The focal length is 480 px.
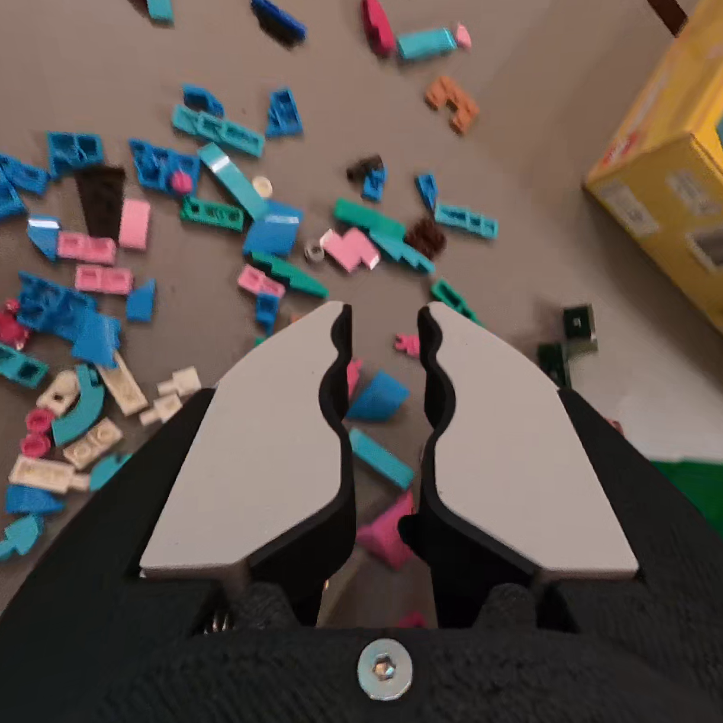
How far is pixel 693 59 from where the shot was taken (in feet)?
0.749

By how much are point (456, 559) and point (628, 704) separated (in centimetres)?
2.9

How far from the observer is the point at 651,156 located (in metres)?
0.204

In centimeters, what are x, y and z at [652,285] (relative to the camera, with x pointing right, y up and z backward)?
(16.6, 4.4, -25.9)

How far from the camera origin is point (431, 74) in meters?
0.217

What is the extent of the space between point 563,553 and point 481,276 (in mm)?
175

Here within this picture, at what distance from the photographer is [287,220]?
7.38 inches

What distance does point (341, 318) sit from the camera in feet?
0.388

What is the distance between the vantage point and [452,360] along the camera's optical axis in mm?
101

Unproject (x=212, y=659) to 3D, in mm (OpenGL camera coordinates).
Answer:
(-15, -31, -53)

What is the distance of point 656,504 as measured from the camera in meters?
0.070

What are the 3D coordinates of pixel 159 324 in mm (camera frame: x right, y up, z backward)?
(-73, 14, -180)

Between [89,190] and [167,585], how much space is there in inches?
6.07

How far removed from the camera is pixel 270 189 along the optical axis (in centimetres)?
18.9

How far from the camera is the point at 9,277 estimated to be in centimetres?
16.5
